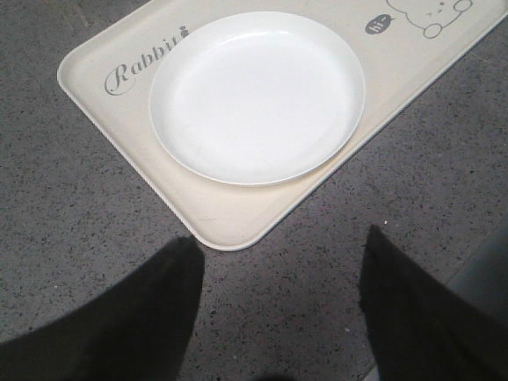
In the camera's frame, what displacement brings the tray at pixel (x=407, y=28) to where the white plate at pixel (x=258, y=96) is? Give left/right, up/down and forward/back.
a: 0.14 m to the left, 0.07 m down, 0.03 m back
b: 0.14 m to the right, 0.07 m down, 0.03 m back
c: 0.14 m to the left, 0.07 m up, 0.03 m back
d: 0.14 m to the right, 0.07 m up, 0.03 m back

a

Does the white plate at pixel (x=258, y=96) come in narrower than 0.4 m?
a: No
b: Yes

b

